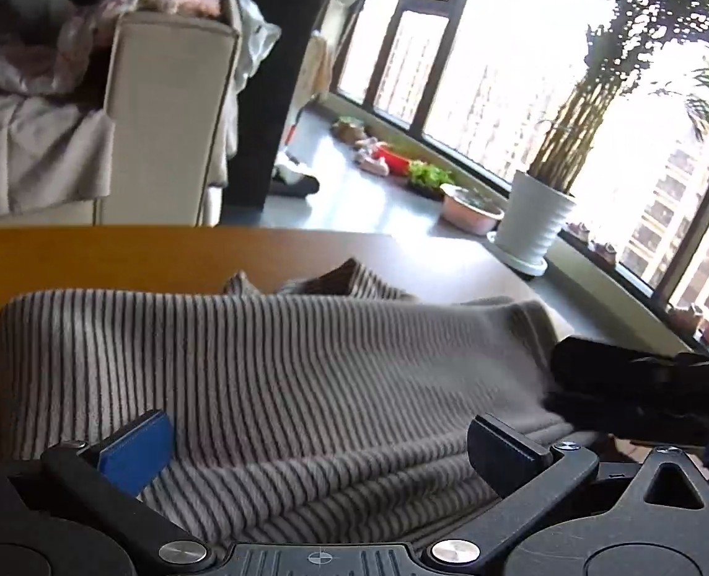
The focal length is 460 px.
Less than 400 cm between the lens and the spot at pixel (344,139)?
yes
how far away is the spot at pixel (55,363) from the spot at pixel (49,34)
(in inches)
52.0 in
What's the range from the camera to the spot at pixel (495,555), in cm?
6.1 cm
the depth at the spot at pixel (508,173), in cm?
253.5 cm
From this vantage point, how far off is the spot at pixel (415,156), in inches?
118.9 in
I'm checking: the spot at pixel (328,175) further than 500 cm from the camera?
no
